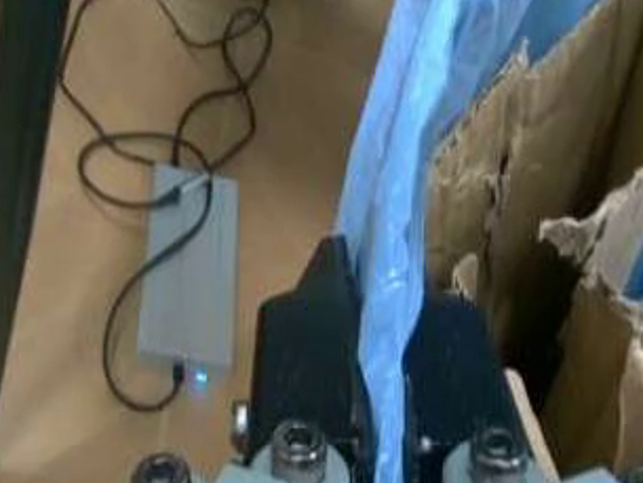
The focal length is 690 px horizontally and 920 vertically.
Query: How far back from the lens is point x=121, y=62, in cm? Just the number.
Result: 119.6
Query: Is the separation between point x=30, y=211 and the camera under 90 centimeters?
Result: yes
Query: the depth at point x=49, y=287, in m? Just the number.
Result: 0.965
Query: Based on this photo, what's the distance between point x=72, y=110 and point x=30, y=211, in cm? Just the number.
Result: 59.9
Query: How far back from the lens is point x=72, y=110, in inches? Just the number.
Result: 43.8
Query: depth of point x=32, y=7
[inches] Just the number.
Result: 17.3
